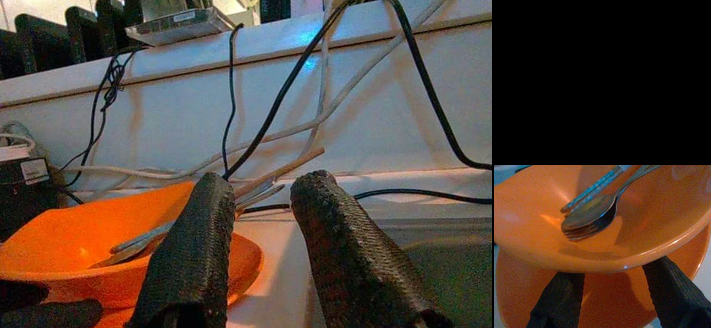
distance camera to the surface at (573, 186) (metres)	0.168
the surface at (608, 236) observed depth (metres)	0.128
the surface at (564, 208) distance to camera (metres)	0.161
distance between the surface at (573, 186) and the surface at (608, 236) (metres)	0.087
